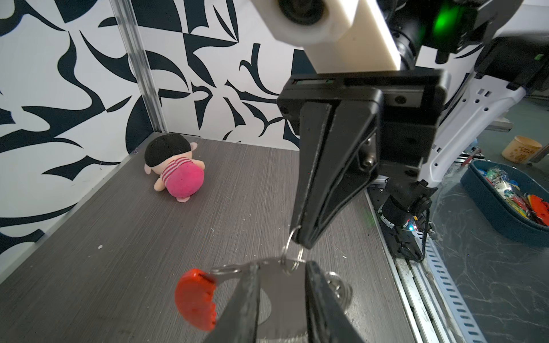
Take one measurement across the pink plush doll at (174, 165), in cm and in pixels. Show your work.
Real span ≈ 16.9 cm
Edge pixels: (145, 151), (203, 179)
Span in pixels = √((203 - 145)² + (179 - 151)²) = 64 px
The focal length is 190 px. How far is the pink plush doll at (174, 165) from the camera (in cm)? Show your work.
Depth = focal length × real span / span in pixels = 190 × 16.9 / 64 = 50.2 cm
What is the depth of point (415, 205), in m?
0.41
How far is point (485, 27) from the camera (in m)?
0.15
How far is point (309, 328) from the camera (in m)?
0.06
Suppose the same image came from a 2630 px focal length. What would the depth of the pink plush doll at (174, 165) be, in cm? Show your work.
Depth = focal length × real span / span in pixels = 2630 × 16.9 / 64 = 694.5 cm
